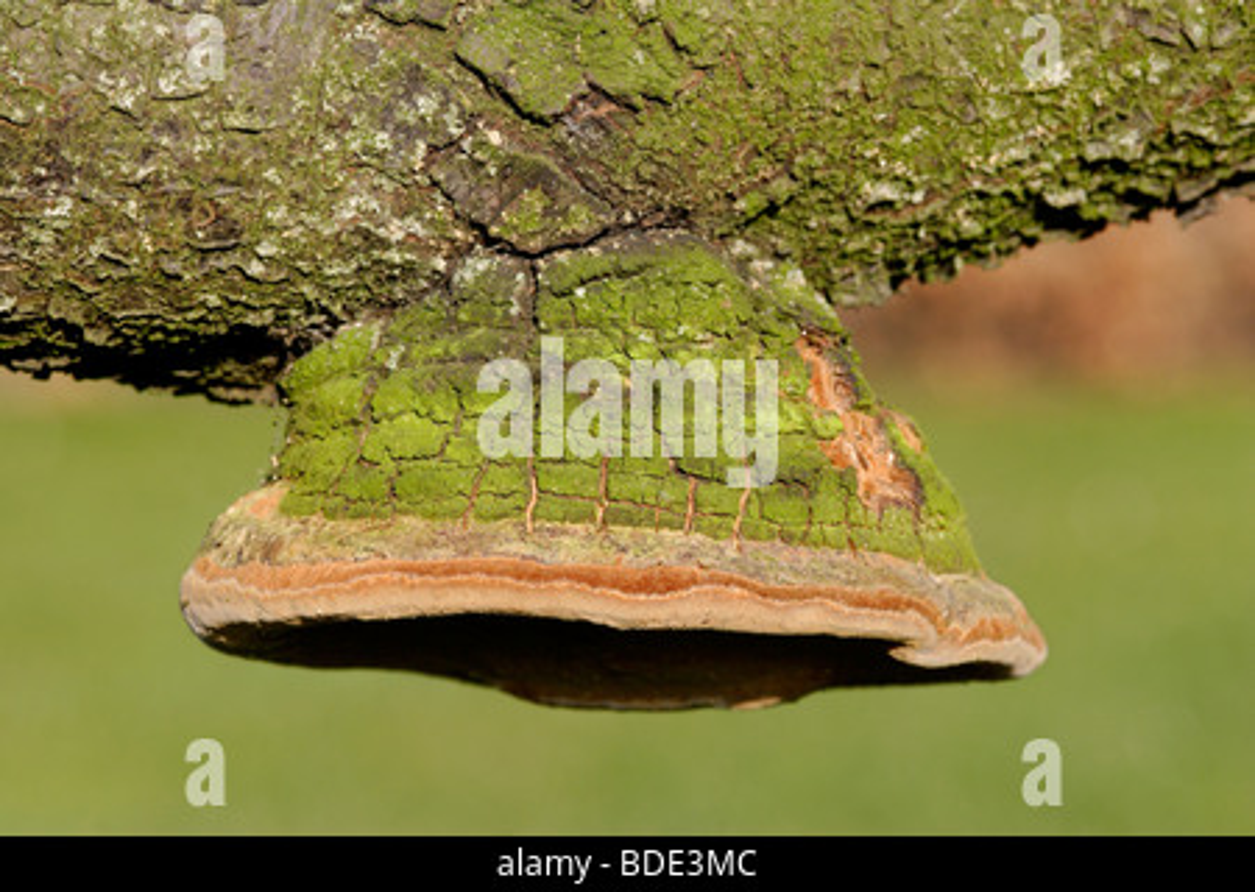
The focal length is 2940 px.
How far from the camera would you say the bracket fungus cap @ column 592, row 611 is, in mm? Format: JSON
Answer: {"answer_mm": 577}
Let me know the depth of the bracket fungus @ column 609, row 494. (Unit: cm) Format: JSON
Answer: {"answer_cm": 58.6}
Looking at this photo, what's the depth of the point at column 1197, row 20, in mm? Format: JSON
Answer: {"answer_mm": 613}
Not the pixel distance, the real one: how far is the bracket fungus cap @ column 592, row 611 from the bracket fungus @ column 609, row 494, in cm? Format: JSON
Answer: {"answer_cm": 2.5}
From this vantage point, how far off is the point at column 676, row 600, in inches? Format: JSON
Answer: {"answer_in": 22.8}
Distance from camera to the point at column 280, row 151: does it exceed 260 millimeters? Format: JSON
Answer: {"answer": true}
